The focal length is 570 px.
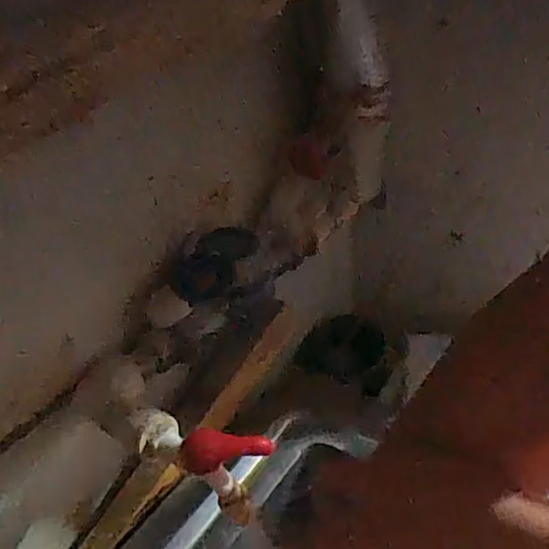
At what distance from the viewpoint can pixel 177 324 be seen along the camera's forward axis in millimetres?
541

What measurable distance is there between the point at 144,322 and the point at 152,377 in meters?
0.056

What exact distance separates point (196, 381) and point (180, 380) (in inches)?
0.73

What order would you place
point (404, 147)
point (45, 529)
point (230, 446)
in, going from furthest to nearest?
point (404, 147)
point (45, 529)
point (230, 446)

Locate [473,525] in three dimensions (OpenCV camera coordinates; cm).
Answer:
(17.9, 22.7, 52.0)

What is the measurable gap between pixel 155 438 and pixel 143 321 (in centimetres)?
13.3

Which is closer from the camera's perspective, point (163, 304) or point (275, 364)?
point (163, 304)

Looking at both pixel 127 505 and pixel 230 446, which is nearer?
pixel 230 446

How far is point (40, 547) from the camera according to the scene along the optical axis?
19.99 inches

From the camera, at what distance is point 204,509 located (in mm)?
520

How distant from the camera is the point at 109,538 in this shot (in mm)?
521

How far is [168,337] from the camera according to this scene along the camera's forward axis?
540mm

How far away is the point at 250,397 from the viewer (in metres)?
0.611

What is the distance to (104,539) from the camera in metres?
0.521

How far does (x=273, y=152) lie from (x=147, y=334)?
0.673 feet

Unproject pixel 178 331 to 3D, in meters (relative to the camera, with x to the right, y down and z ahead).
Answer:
(-0.091, 0.054, 0.543)

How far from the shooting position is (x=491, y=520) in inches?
20.47

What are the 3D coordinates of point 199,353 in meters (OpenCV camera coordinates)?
(-0.074, 0.078, 0.569)

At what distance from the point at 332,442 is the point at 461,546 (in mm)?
147

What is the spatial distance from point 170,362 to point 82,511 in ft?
0.512

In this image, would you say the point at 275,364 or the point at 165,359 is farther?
the point at 275,364

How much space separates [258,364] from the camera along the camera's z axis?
606mm

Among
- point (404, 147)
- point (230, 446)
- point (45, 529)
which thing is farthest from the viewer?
point (404, 147)
